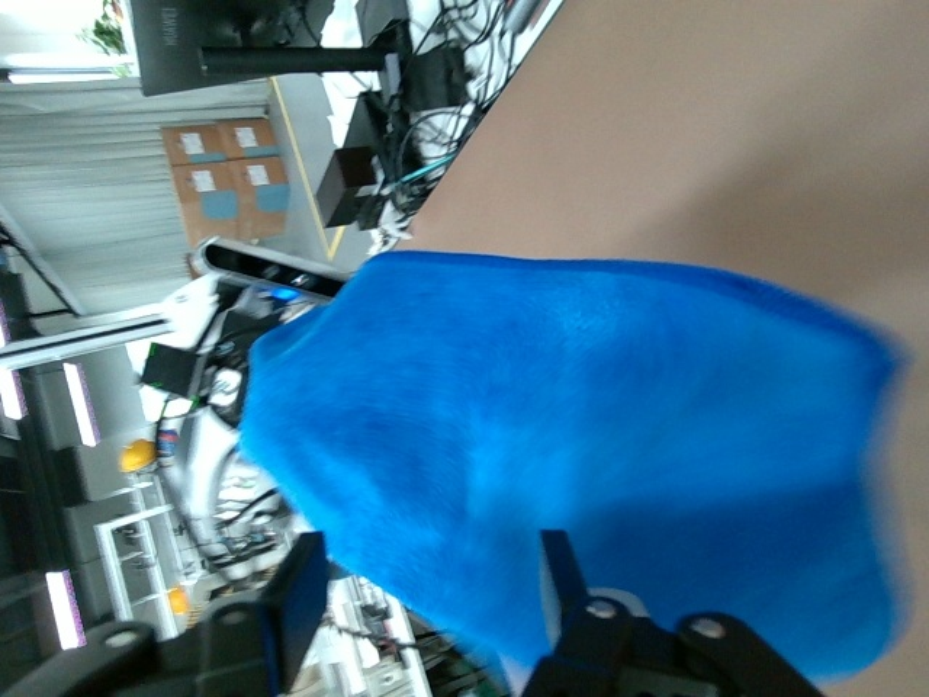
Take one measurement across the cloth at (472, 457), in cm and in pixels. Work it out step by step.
Real size ≈ 21.8 cm
Endpoints: (242, 447), (879, 476)
Apparent size = sqrt((879 - 242)^2 + (476 - 447)^2) = 638 px
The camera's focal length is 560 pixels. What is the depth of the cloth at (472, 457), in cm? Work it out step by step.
Distance = focal length * real size / apparent size = 560 * 21.8 / 638 = 19.1 cm
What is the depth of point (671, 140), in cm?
49.1
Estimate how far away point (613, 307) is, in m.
0.196
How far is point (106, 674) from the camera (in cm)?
9.5
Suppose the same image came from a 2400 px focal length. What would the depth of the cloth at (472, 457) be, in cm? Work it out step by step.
Distance = focal length * real size / apparent size = 2400 * 21.8 / 638 = 82.0 cm
